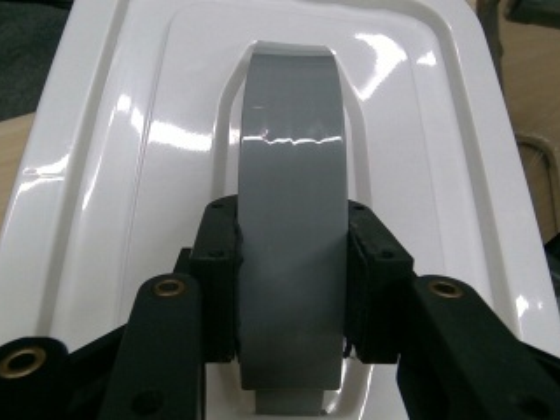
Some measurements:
- Nearer to camera: the spot at pixel 539,142, or the spot at pixel 231,240?
= spot at pixel 231,240
- how far between the spot at pixel 387,81 and the spot at pixel 231,240
Answer in mm.
= 165
- checking depth order, the spot at pixel 55,308 or the spot at pixel 259,235 nearer the camera?
= spot at pixel 259,235
- I wonder if the spot at pixel 387,81 is further away from the camera than the spot at pixel 483,273. Return a boolean.
= true
- Give an estimate of the distance between the spot at pixel 168,293 and the spot at pixel 483,273. Answer in mm.
= 156
- Taking 40 mm as the threshold, is the spot at pixel 168,293 beyond it from the camera? Return a boolean.
= true
- Estimate the distance that separates the spot at pixel 539,142 and the spot at pixel 259,235. Answer in mm.
= 402
